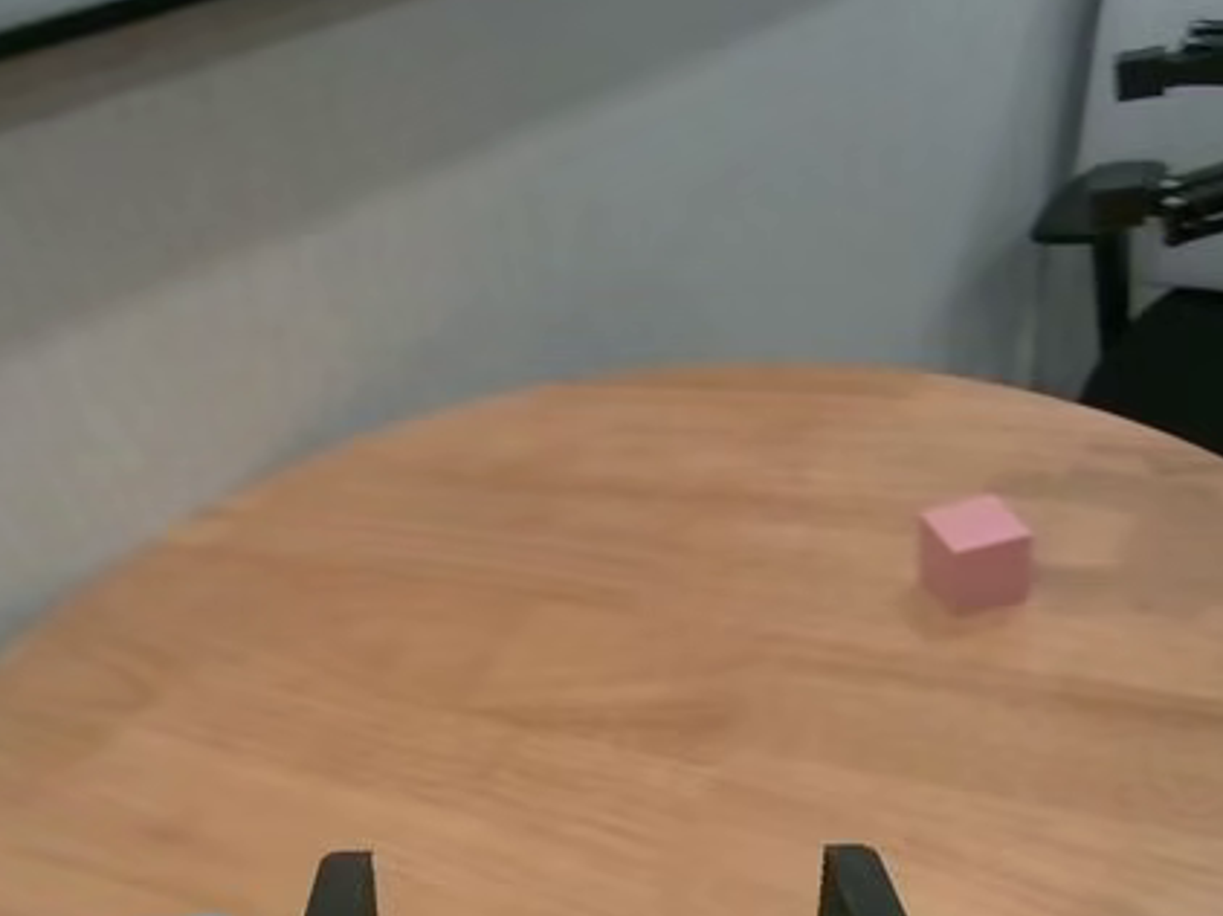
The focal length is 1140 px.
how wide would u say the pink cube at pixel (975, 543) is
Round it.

Approximately 4 centimetres.

